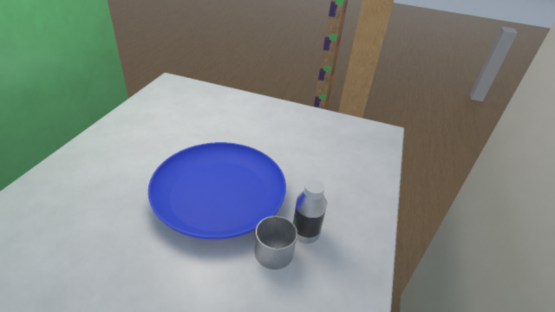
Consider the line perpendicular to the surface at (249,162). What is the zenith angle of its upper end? 28 degrees
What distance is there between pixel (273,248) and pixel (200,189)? 21 cm
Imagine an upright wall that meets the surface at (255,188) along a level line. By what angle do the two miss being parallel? 90 degrees
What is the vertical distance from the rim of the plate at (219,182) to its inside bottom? 3 cm
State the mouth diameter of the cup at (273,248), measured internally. 6 cm
